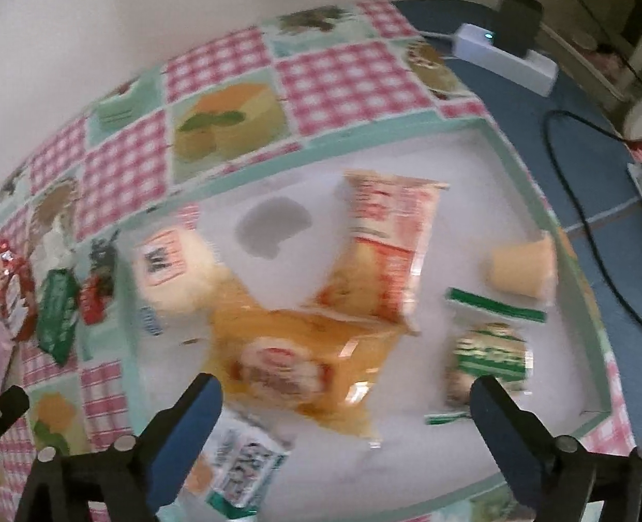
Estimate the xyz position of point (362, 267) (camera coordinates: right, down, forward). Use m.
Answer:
(0.022, 0.003, 0.166)

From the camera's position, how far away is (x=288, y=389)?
14.1cm

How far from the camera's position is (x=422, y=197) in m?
0.170

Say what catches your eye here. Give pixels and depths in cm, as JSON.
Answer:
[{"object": "green biscuit packet", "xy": [488, 356], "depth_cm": 15.1}, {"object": "white-green cracker packet", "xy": [239, 469], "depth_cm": 14.1}, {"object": "orange bread bag", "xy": [286, 361], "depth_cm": 14.2}, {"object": "round white cake packet", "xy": [169, 267], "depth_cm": 17.3}, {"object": "tall pink-orange bag", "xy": [384, 252], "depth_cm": 16.5}, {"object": "tray", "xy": [573, 283], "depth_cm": 15.4}]

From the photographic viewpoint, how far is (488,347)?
152mm

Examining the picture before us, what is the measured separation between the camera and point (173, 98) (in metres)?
0.292

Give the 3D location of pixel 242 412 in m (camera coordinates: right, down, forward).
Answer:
(-0.045, 0.083, 0.159)

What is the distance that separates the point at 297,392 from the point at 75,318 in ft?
0.746

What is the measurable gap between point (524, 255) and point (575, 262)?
77 mm

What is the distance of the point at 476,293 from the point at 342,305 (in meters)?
0.087

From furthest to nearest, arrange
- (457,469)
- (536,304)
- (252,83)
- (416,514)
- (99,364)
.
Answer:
1. (252,83)
2. (99,364)
3. (536,304)
4. (457,469)
5. (416,514)

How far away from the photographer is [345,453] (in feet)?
0.530

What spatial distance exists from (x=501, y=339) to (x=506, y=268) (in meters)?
0.042

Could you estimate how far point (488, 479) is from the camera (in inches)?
5.20

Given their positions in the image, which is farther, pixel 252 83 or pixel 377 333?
pixel 252 83

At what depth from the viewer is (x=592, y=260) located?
18.1 centimetres

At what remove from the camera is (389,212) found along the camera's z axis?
0.170 metres
